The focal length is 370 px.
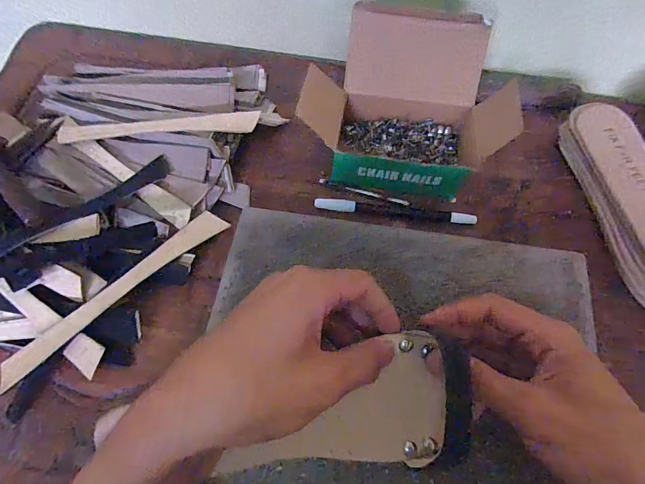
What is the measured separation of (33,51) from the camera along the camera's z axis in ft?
1.39

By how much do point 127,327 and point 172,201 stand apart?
0.11 m

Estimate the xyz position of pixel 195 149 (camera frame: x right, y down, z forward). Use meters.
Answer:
(-0.115, -0.084, 0.333)

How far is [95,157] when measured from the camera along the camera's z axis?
0.34m

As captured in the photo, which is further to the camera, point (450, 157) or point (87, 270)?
point (450, 157)

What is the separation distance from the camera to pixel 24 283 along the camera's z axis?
10.77 inches

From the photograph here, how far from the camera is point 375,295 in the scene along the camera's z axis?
0.21m

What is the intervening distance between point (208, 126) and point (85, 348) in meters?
0.21

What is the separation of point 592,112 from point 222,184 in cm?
34.5

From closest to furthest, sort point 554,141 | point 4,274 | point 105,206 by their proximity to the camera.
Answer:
point 4,274
point 105,206
point 554,141

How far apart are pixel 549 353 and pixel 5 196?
1.314ft

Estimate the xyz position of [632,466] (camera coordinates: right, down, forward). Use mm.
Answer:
(153, 111, 181)

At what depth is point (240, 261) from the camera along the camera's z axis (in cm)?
30.0

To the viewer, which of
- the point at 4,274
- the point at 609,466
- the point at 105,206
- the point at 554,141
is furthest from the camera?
the point at 554,141

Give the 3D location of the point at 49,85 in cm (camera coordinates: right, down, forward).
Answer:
(-28.8, -16.5, 38.5)

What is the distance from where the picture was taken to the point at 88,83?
0.38m

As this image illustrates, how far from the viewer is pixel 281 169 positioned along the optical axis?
0.35 metres

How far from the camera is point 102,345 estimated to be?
274 millimetres

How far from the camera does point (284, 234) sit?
0.31 metres

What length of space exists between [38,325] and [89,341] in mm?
44

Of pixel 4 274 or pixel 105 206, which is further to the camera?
pixel 105 206

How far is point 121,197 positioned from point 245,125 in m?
0.13
